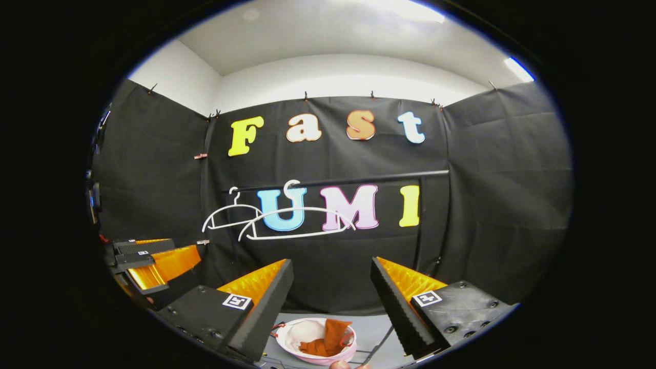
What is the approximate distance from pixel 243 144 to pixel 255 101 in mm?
676

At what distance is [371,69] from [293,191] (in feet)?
5.555

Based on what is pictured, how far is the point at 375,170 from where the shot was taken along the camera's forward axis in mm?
963

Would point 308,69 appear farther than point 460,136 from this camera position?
Yes

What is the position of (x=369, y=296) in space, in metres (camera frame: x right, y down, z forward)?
(0.293, 0.887, 0.913)

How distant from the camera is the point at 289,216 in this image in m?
0.950

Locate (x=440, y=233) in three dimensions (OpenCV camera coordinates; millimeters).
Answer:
(778, 356, 916)

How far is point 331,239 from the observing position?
0.956m

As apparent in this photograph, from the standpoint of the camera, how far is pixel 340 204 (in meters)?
0.953

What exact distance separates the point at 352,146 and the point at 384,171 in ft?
0.864

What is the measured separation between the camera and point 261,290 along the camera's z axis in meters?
0.093

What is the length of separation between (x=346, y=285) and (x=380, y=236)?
0.461 metres

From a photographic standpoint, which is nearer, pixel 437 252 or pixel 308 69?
pixel 437 252

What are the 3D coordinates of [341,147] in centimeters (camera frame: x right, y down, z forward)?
(7.4, -28.8, 98.2)

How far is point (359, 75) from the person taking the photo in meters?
1.292

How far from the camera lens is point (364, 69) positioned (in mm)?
1300

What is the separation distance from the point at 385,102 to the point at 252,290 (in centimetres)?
129.8

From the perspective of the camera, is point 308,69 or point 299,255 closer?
point 299,255

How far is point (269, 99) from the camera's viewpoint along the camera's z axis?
1249 millimetres

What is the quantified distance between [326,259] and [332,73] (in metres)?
1.878

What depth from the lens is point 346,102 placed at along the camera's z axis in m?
1.013
